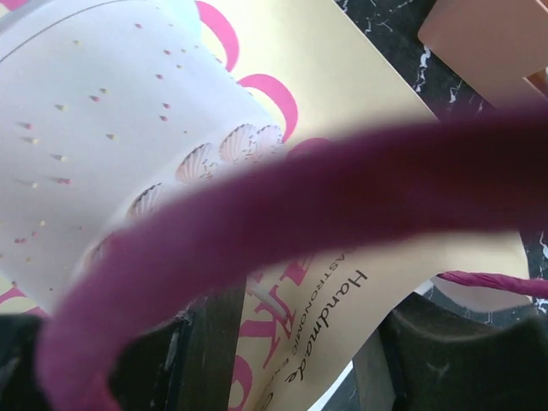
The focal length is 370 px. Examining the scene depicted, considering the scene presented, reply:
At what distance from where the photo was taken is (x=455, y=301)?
293 millimetres

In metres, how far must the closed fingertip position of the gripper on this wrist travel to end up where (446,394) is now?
0.100

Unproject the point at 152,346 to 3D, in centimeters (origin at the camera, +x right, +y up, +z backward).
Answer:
(-2.0, -2.3, -6.1)

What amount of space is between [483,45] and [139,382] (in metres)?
0.321

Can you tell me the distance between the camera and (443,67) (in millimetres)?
309

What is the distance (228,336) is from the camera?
11.8cm

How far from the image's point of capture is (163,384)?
6.6 centimetres

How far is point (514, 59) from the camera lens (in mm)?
269

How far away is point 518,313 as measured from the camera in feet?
1.009

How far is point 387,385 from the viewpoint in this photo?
0.240 ft

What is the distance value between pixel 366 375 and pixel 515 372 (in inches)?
2.65

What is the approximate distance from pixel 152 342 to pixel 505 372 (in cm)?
5.0

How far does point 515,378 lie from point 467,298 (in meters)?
0.298

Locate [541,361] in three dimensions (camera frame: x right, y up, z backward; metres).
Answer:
(0.024, -0.014, -0.031)

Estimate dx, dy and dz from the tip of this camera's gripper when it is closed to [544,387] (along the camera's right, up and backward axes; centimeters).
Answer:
(1.6, 0.4, 11.9)

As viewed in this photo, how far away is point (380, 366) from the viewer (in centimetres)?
8.0

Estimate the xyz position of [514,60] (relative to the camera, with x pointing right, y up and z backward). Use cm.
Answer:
(18.3, 11.1, -27.0)

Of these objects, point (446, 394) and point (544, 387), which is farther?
point (446, 394)

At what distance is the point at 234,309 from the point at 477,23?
27.1 centimetres

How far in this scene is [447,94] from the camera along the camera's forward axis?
1.009ft
